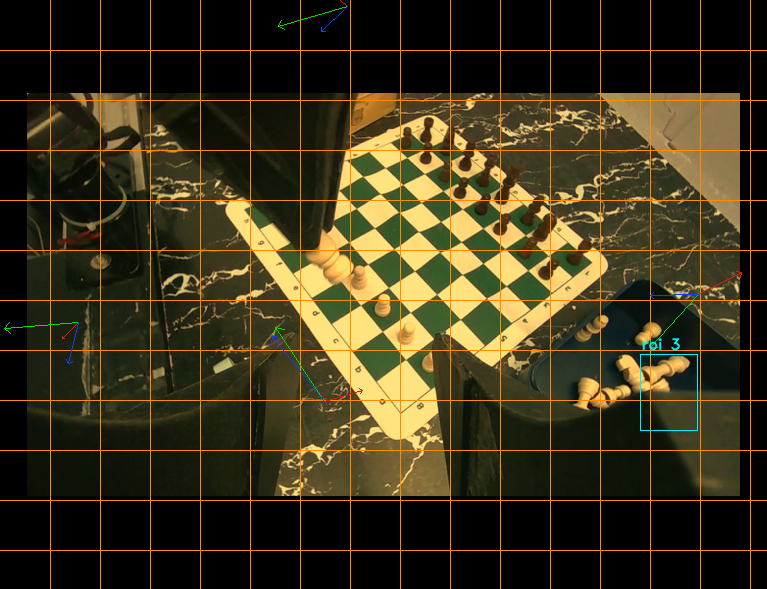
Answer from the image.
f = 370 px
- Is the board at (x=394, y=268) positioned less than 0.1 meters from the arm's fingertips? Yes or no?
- no
